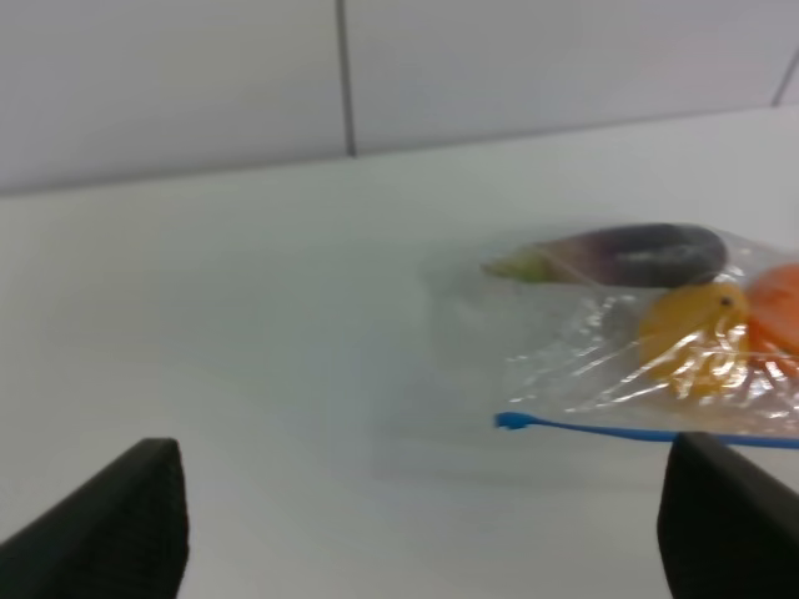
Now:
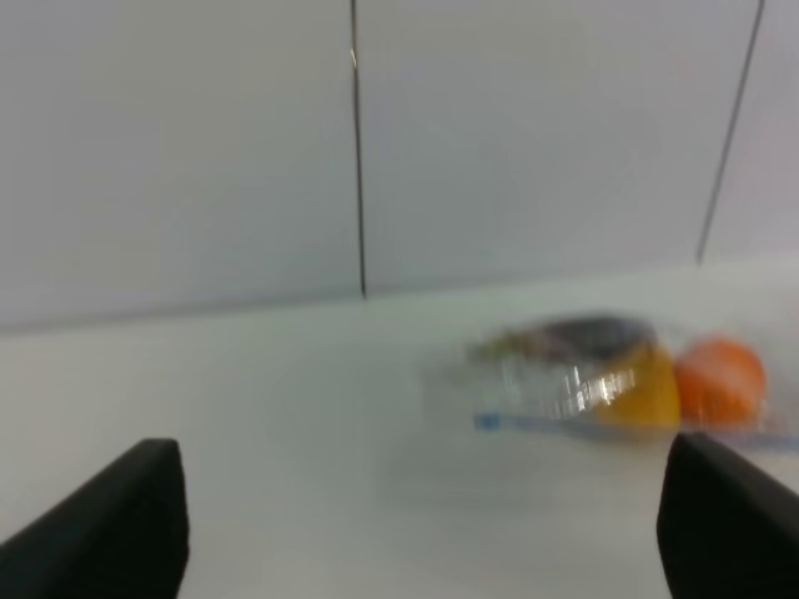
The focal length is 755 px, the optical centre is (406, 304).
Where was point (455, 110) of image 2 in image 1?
out of view
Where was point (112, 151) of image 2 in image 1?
out of view
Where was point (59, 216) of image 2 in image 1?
out of view
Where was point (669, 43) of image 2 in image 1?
out of view
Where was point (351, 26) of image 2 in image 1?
out of view
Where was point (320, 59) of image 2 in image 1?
out of view
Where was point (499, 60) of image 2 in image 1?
out of view
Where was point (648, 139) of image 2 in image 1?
out of view
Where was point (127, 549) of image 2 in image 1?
on the gripper
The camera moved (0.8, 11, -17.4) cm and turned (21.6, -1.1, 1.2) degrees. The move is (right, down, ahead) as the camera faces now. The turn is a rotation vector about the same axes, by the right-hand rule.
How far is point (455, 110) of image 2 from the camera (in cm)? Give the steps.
Match in image 1: out of view, so can't triangulate
Estimated depth: about 68.8 cm
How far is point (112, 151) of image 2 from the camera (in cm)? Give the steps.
Match in image 1: out of view, so can't triangulate
Estimated depth: about 64.9 cm
